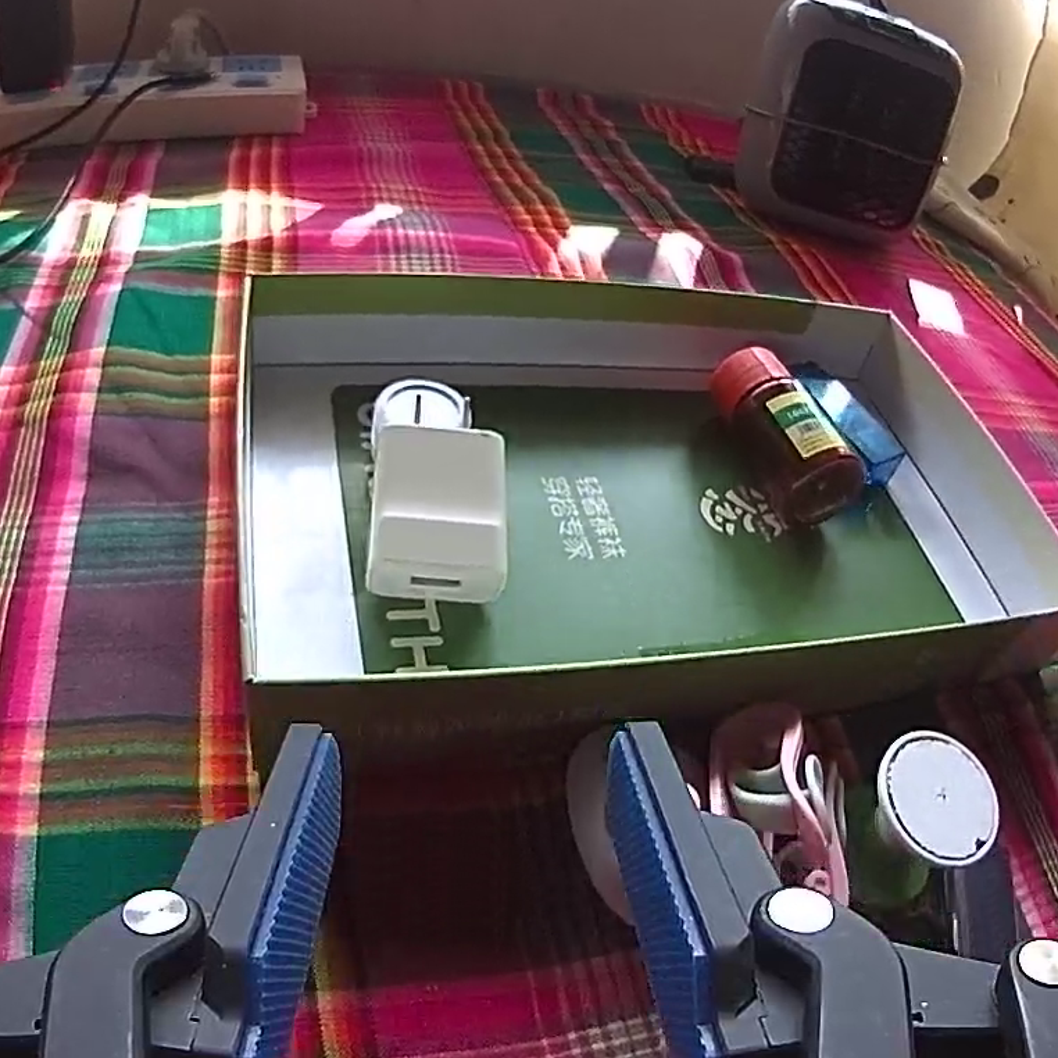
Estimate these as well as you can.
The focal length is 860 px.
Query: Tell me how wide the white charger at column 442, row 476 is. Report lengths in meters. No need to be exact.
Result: 0.03 m
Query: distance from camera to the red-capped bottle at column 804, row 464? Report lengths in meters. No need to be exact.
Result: 0.24 m
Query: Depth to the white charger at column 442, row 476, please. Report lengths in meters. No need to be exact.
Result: 0.21 m
